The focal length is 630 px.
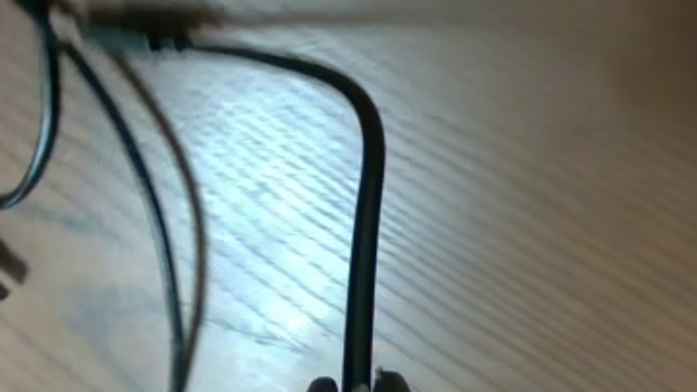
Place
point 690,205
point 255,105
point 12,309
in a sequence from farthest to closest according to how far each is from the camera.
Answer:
point 12,309 → point 255,105 → point 690,205

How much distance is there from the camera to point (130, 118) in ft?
0.671

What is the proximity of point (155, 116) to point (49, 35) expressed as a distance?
0.142 feet

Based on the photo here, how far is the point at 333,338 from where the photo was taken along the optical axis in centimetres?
21.4

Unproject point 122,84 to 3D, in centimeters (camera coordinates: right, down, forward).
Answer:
(-7.2, -3.6, 20.1)

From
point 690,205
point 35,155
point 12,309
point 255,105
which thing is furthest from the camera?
point 12,309

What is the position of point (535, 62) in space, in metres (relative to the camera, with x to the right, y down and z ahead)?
(0.049, -0.035, 0.167)

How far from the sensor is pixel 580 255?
181mm

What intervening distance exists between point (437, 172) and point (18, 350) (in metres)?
0.193

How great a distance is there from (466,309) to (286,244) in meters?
0.061

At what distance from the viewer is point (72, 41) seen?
200mm

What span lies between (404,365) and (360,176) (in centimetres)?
6.8

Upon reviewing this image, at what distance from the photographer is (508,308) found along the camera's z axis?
7.60 inches

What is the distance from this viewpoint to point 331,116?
7.35 inches

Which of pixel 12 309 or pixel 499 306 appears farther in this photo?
pixel 12 309

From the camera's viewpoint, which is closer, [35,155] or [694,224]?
[694,224]

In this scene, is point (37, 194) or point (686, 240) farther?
point (37, 194)

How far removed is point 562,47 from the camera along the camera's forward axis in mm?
164

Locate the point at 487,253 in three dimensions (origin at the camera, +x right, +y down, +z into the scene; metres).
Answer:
(0.042, 0.018, 0.189)

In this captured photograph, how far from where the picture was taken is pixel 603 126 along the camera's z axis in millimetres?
168

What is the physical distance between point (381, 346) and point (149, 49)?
0.121m

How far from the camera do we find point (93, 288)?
9.22 inches

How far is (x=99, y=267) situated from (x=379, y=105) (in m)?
0.124
